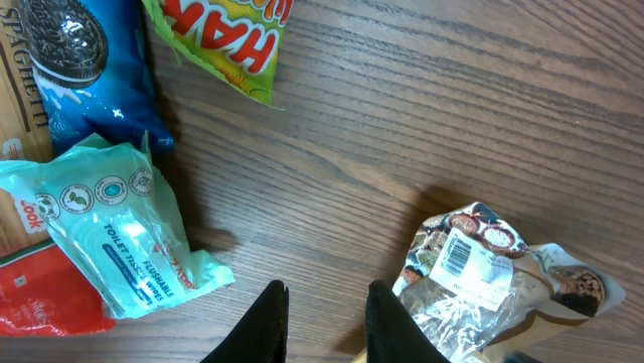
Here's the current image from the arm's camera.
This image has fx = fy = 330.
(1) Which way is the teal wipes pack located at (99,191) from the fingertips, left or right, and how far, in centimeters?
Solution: My estimate is 10.7 centimeters to the left.
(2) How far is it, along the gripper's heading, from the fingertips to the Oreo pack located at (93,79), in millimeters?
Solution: Close to 80 millimeters.
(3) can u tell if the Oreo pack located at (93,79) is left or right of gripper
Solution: Going by the photo, left.
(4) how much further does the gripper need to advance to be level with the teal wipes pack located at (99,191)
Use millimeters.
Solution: About 67 millimeters along the axis.
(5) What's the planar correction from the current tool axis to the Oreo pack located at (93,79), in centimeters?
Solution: Shift 10.3 centimeters to the left and 5.0 centimeters up.
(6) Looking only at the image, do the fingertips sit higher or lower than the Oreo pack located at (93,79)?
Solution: In the image, the fingertips appear lower than the Oreo pack located at (93,79).
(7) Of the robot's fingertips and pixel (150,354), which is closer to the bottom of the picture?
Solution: Pixel (150,354) is nearer the bottom of the picture than the robot's fingertips.
